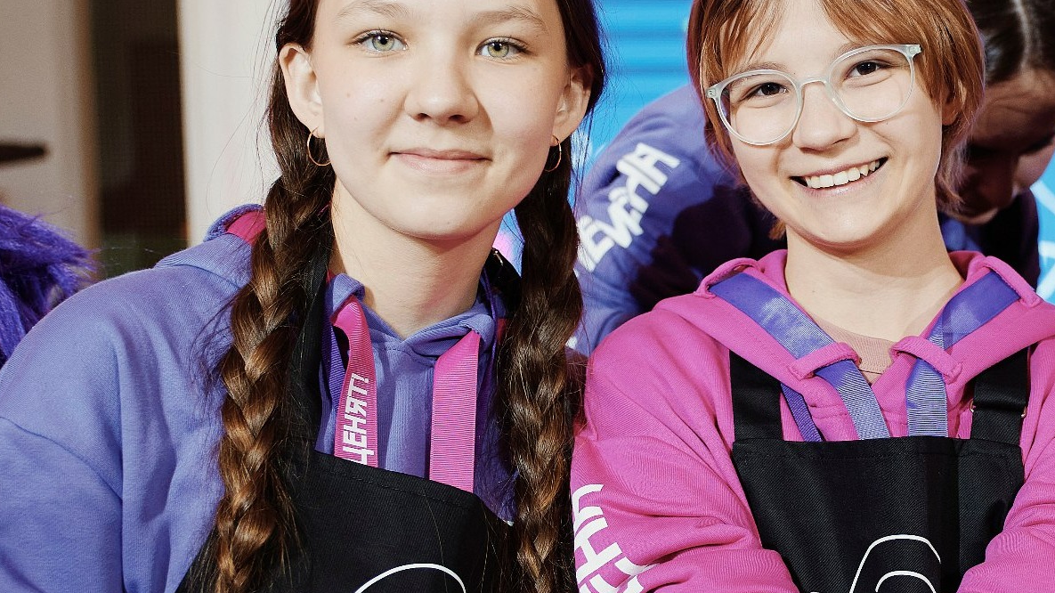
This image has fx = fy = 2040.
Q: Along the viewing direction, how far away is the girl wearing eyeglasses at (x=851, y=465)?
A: about 1.29 metres
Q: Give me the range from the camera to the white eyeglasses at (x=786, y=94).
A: about 1.35 metres
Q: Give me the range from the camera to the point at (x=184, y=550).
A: about 1.29 metres
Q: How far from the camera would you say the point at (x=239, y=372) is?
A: about 1.30 metres
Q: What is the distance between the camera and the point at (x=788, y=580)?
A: about 1.27 metres
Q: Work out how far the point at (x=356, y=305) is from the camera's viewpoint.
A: about 1.36 metres
